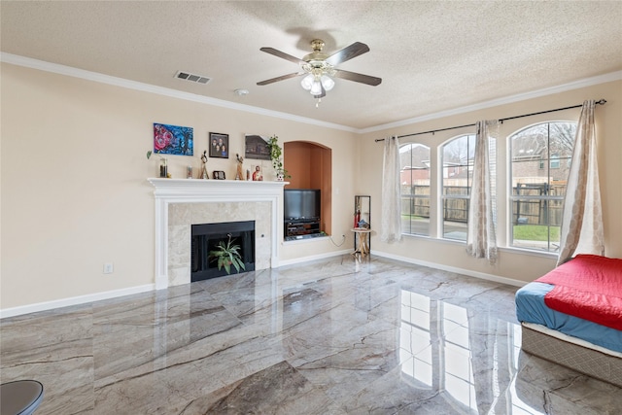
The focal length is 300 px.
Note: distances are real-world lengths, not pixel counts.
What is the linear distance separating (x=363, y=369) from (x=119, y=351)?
206 centimetres

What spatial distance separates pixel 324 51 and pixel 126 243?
3.36m

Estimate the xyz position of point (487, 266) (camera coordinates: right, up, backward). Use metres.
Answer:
(2.71, -0.91, -4.62)

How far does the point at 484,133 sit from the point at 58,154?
5607 mm

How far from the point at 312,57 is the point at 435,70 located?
5.34 ft

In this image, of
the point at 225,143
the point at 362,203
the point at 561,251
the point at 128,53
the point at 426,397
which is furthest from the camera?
the point at 362,203

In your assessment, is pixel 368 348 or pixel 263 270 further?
pixel 263 270

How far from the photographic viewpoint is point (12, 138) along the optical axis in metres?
3.20

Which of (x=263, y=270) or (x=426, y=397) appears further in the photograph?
(x=263, y=270)

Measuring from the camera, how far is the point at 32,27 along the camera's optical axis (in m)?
2.61

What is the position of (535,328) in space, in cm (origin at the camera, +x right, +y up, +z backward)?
(185, -100, -248)

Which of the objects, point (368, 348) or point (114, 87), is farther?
point (114, 87)

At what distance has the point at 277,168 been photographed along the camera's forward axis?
5336mm

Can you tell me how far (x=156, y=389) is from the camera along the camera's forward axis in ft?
6.81

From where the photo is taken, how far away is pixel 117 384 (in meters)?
2.14

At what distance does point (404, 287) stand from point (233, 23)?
3741 mm

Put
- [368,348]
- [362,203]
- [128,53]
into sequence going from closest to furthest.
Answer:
[368,348]
[128,53]
[362,203]

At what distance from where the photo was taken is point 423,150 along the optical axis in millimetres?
5562

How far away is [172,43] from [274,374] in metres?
3.05

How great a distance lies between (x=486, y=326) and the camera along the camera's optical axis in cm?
303

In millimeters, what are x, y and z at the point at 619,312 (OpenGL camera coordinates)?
(2150, -731, -2094)

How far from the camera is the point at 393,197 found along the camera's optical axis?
579 centimetres

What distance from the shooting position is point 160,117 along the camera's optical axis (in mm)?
4129
